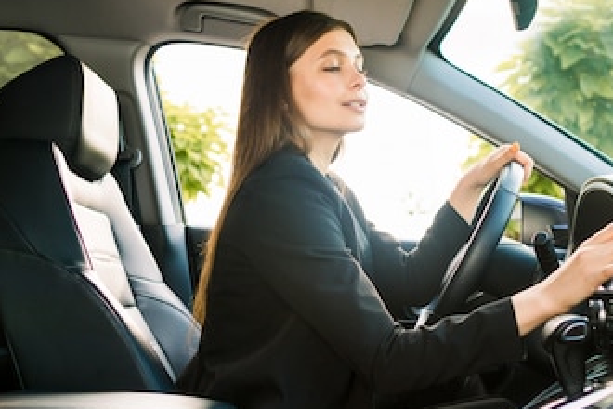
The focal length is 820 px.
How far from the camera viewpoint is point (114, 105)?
6.86 feet

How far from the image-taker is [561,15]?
2.13 metres

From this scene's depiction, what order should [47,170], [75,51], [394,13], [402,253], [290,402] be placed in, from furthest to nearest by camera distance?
[75,51] → [394,13] → [402,253] → [47,170] → [290,402]

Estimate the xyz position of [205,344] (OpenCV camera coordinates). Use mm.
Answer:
(-182, 256, 1528)

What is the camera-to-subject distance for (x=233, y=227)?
1.43 m

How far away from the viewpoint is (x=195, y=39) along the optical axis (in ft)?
9.56

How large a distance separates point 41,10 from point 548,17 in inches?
64.7

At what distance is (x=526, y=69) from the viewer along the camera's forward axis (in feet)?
7.55

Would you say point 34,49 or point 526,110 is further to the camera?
point 34,49

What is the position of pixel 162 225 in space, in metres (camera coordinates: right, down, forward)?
(-0.50, 0.07, 2.93)

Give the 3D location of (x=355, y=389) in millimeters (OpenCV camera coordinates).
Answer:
(83, 308, 1367)

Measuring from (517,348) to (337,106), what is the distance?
67 cm

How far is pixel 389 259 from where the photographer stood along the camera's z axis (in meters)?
2.04

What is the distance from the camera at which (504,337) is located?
117cm

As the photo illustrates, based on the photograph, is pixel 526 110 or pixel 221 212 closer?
pixel 221 212

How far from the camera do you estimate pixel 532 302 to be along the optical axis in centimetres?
116

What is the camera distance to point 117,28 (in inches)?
112

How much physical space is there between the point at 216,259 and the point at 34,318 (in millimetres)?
404

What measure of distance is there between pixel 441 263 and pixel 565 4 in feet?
2.56

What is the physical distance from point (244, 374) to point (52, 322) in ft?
1.45

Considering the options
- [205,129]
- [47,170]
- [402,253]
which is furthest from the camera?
[205,129]

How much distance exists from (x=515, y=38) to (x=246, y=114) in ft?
3.16

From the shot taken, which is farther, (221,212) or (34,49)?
(34,49)
